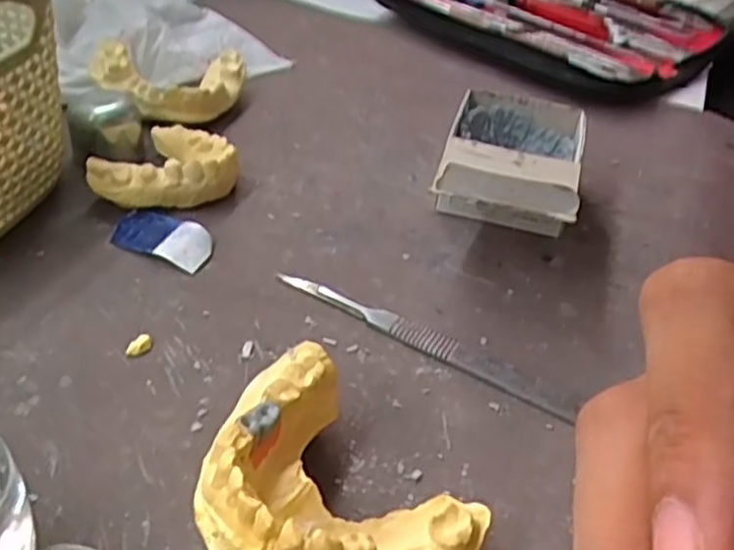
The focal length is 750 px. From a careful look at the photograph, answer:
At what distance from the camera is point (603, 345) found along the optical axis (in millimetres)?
266

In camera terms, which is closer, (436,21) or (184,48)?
(184,48)

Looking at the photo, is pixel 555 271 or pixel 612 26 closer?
pixel 555 271

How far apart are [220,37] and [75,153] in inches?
5.29

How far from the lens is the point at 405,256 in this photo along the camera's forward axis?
0.30 metres

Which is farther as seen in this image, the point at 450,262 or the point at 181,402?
the point at 450,262

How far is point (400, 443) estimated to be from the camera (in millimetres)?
223

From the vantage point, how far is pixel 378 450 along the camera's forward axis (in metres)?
0.22

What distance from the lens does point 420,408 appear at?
0.775ft

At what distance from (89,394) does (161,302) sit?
0.05m

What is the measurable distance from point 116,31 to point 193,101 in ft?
0.26

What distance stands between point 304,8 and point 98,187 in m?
0.26

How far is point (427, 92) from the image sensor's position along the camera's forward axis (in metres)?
0.42

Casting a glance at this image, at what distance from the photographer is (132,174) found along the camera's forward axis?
0.29 m

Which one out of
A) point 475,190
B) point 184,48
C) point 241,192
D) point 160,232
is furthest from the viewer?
point 184,48

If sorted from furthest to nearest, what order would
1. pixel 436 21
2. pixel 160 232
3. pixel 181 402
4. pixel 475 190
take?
pixel 436 21 → pixel 160 232 → pixel 475 190 → pixel 181 402

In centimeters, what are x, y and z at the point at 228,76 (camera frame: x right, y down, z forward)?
(-6.9, -9.9, 37.4)

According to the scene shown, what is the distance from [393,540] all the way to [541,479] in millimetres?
55

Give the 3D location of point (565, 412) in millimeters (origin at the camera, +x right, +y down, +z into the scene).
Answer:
(63, 44, 238)

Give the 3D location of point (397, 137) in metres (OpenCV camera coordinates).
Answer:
(0.015, -0.069, 0.376)

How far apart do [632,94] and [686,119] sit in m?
0.04

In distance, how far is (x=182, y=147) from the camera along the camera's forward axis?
32.7 cm

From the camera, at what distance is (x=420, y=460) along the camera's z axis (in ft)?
0.72
